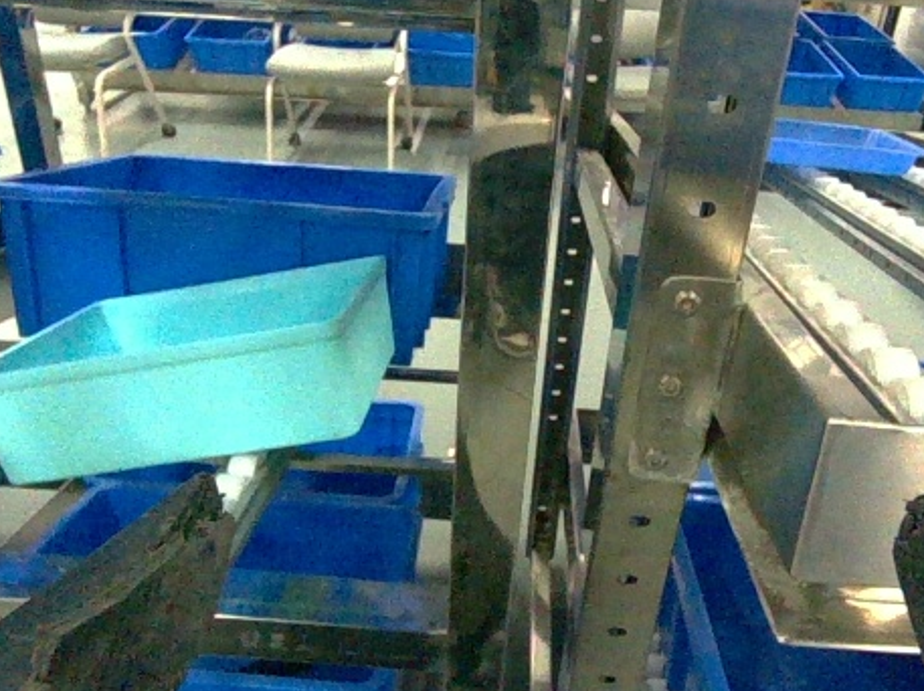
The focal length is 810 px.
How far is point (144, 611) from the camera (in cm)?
7.8
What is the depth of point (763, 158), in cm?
36.8
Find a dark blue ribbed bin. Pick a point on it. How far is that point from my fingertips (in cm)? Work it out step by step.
Where the fingertips would meet: pixel (563, 502), depth ≈ 10.1 cm
Dark blue ribbed bin: pixel (136, 223), depth ≈ 85.2 cm
Forward = object depth - fingertip depth = 85.2 - 10.1 = 75.1 cm
Right of the fingertips ≈ -38.5 cm
Down from the fingertips ≈ -12.6 cm
Total distance = √(forward² + right² + down²) = √(75.1² + (-38.5)² + (-12.6)²) = 85.3 cm
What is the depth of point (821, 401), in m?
0.302
